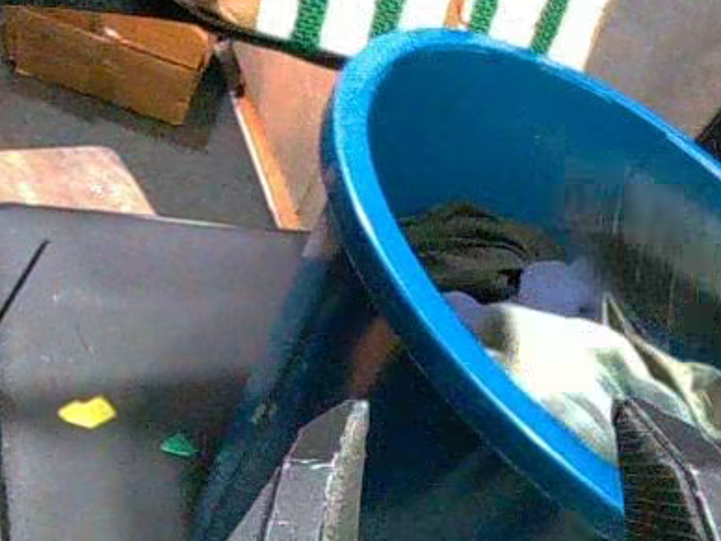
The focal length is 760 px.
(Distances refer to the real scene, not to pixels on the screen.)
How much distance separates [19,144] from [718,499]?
4.024ft

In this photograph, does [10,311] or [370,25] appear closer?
[370,25]

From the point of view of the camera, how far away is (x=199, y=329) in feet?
1.889

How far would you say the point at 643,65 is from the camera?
673mm

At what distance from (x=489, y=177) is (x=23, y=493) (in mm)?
337

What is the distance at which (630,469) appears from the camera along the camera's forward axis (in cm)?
9.8

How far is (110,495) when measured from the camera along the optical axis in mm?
452

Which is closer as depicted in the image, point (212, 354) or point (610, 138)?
point (610, 138)

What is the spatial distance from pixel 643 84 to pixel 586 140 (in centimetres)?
25.0

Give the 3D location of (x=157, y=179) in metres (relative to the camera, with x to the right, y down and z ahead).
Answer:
(-0.328, -0.146, 1.248)

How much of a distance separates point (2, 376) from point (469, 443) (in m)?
0.358

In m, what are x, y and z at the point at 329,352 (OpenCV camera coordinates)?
(-0.011, 0.032, 0.293)

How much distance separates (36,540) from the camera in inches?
16.37

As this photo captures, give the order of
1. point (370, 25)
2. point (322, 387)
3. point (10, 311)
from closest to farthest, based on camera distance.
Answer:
1. point (322, 387)
2. point (370, 25)
3. point (10, 311)

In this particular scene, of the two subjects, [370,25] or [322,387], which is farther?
[370,25]

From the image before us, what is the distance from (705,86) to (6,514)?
60.1 centimetres

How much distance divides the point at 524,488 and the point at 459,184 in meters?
0.265

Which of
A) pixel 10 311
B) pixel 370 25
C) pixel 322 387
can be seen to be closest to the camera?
pixel 322 387

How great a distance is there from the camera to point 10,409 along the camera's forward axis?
1.528ft

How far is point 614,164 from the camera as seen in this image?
1.558 feet

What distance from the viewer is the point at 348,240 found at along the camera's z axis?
24.3cm

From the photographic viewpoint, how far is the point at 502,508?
239mm

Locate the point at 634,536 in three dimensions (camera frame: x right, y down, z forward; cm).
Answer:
(3.7, 3.6, 9.6)
